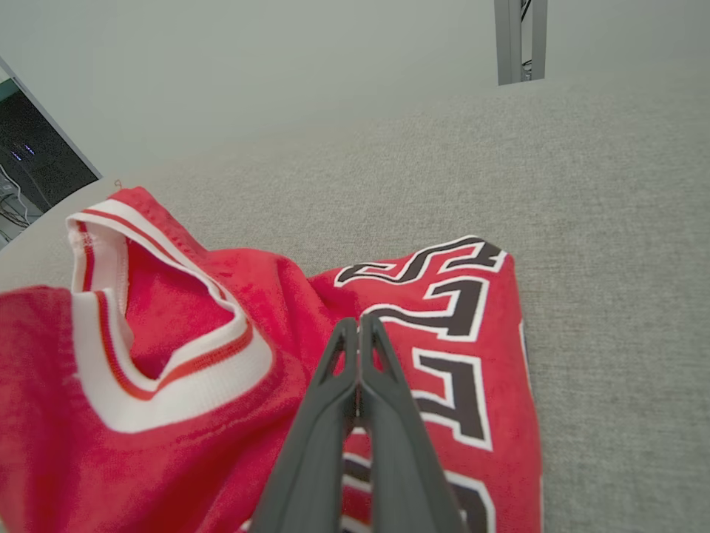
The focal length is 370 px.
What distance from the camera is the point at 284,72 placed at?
0.623m

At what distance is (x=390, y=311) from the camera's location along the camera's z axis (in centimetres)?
11.8

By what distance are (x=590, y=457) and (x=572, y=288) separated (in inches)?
2.43

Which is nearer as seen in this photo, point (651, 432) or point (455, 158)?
point (651, 432)

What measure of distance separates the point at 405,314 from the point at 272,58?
636 millimetres

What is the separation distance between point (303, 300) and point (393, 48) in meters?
0.543

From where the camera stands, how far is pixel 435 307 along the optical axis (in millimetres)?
115

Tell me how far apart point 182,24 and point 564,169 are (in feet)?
2.228

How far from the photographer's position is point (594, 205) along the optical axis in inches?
6.57

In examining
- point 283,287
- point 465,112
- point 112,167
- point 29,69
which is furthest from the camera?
point 112,167

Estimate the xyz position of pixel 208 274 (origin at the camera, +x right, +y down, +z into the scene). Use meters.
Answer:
(-0.059, 0.003, 0.147)

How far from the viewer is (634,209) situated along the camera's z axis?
158mm

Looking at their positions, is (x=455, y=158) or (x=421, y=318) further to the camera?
(x=455, y=158)

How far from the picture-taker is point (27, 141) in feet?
4.117

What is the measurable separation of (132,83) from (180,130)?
0.120 m

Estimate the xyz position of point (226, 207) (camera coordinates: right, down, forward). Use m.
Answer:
(-0.102, -0.047, 0.290)

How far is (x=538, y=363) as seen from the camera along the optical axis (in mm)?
126

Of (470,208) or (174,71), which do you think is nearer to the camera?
(470,208)

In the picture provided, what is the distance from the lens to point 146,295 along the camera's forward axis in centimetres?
15.6

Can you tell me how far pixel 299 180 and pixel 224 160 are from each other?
14.3 centimetres

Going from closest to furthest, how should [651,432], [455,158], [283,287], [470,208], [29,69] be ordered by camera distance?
1. [651,432]
2. [283,287]
3. [470,208]
4. [455,158]
5. [29,69]

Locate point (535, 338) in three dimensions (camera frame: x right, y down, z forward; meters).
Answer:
(0.065, 0.026, 0.132)

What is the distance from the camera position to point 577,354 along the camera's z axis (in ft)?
0.407
